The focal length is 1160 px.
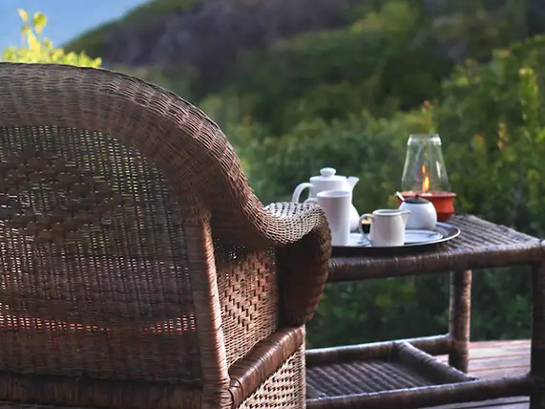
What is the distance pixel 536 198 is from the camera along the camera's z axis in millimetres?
3820

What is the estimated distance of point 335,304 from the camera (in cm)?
389

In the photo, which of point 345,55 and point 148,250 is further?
point 345,55

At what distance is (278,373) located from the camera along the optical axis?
2.17 m

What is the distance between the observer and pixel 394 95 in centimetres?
768

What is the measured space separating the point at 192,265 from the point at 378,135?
293cm

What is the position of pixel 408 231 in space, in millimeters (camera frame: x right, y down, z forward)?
(310, 62, 2641)

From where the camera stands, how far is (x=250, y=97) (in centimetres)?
815

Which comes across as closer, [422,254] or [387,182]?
[422,254]

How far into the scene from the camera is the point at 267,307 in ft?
7.06

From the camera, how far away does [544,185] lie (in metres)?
3.82

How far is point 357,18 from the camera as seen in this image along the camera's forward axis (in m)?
8.52

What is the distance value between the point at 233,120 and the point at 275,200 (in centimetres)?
300

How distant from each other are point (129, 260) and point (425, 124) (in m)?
3.22

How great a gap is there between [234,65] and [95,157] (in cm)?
648

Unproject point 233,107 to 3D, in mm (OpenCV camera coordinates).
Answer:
(-267, -661, 7867)

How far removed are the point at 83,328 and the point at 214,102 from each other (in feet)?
19.0

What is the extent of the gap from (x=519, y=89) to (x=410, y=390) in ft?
7.20

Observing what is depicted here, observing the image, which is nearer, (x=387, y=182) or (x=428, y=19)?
(x=387, y=182)

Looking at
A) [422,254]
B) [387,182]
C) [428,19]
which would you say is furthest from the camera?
[428,19]

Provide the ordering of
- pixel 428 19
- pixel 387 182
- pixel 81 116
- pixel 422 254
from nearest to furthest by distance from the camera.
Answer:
pixel 81 116, pixel 422 254, pixel 387 182, pixel 428 19

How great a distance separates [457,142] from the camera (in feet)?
15.2

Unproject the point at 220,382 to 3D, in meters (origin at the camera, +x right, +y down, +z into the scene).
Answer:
(-0.08, 0.28, 1.85)
